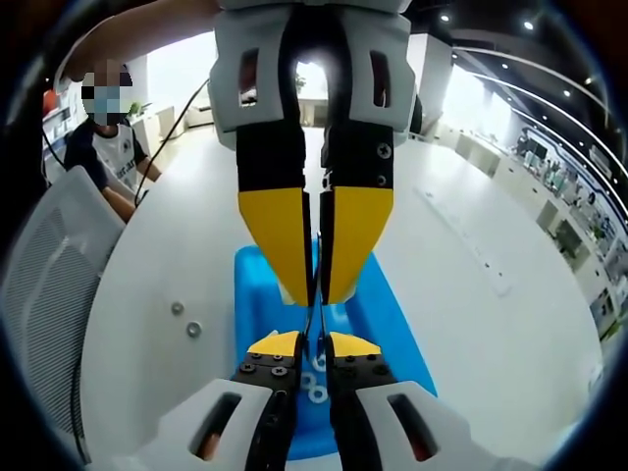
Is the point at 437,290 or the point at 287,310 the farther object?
the point at 437,290

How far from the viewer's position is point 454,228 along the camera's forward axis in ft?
1.047

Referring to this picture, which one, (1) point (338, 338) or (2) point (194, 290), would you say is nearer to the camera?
(1) point (338, 338)

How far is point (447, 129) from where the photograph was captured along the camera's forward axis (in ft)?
7.743

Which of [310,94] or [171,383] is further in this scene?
[310,94]

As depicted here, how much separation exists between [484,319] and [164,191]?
0.573 metres

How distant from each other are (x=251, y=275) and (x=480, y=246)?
0.371 meters

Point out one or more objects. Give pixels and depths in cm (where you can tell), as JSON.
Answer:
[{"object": "tweezers", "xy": [321, 313]}, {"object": "blue container", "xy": [392, 333], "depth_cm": 14.5}]

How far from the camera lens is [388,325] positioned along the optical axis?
0.496 feet

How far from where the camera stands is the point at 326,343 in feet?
0.309

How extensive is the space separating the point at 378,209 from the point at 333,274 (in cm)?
2.8

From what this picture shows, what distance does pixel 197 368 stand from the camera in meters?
0.134

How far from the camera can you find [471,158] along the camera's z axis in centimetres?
219.7

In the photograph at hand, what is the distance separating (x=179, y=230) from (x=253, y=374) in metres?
0.267

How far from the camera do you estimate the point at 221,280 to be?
0.206 metres

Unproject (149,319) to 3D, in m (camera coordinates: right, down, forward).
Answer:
(-0.175, 0.083, 0.154)

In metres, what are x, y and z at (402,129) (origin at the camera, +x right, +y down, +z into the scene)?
(0.031, -0.040, 0.062)

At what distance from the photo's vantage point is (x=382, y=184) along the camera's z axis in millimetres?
65
